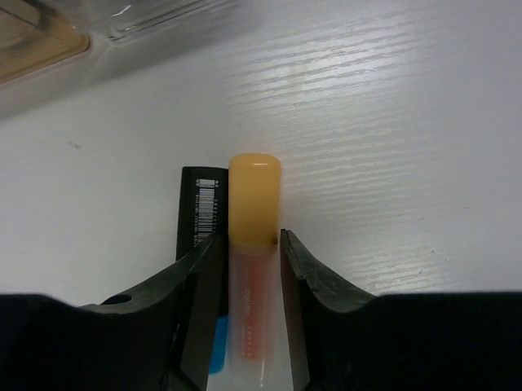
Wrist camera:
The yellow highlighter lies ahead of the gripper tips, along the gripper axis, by 18 millimetres.
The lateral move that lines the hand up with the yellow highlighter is 2 millimetres right.
